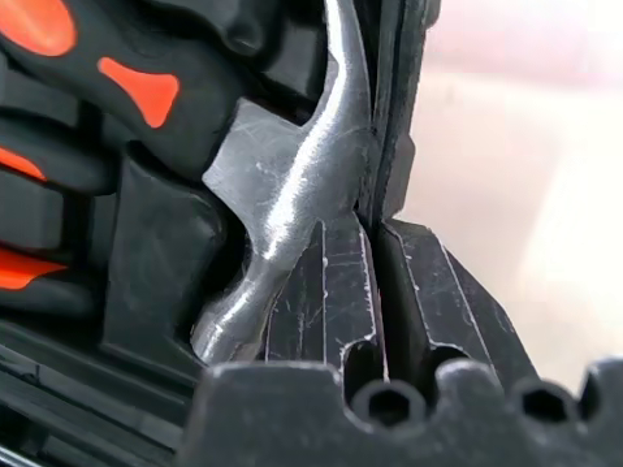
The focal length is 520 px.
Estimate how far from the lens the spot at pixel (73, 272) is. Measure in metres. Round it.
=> 0.16 m
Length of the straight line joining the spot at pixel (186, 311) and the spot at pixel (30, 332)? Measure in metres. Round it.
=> 0.06 m
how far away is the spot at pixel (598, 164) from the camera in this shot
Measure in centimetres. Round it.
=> 17 cm
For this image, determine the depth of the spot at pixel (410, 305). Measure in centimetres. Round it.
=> 7 cm
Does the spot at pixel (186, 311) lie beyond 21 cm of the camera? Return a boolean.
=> false
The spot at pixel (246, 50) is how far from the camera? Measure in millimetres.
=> 110 mm
